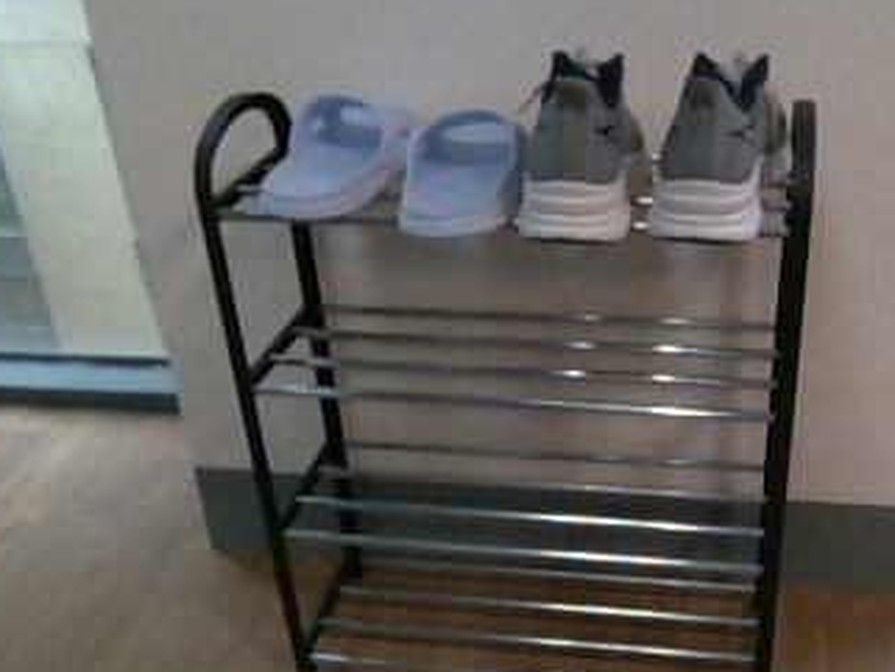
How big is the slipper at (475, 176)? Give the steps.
Real size ≈ 9.3 cm
Endpoints: (409, 167), (519, 182)
Size in the image = sqrt((519 - 409)^2 + (182 - 167)^2) = 111 px
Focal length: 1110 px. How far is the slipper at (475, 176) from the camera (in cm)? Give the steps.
Distance = focal length * real size / size in the image = 1110 * 9.3 / 111 = 93.0 cm
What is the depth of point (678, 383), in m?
1.171
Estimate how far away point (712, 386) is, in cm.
118.1
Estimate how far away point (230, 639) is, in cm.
129.9
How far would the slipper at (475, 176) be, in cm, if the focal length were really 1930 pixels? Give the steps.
Distance = focal length * real size / size in the image = 1930 * 9.3 / 111 = 161.7 cm
